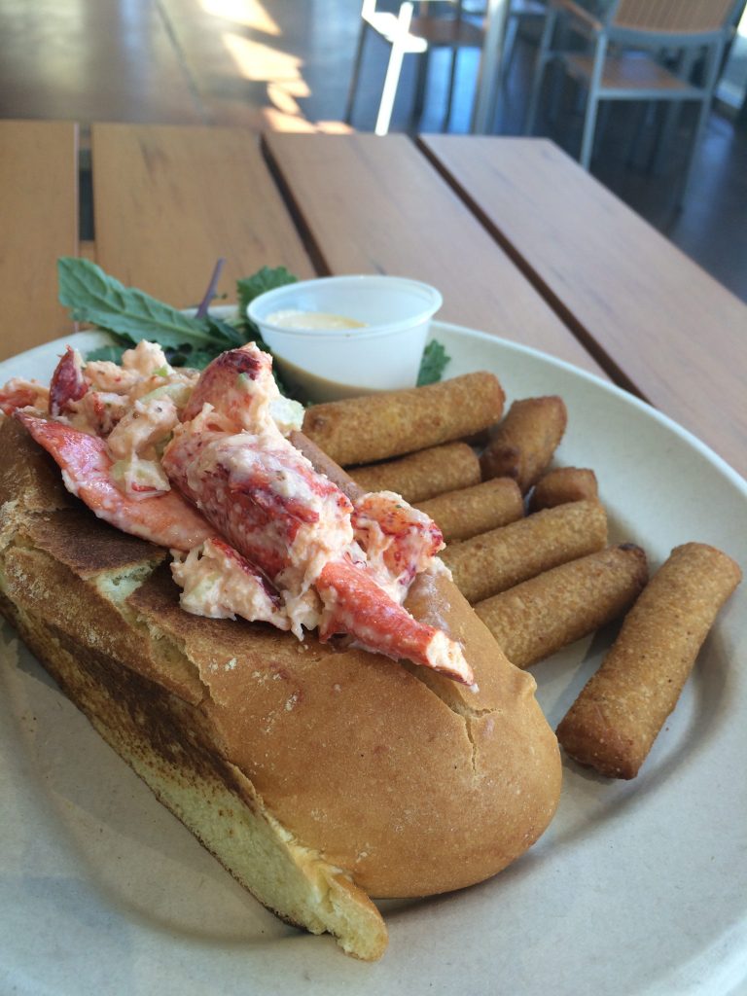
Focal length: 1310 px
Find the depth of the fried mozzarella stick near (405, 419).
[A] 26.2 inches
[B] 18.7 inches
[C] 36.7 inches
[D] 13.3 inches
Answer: B
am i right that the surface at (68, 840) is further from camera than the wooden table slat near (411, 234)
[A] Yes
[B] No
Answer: B
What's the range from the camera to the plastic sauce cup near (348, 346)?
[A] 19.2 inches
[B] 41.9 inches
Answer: A
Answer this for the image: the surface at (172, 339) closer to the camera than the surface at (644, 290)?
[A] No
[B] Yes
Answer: B
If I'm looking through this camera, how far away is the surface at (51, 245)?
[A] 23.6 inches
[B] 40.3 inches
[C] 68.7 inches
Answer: A
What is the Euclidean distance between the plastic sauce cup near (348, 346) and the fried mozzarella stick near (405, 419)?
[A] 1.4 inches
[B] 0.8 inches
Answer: A
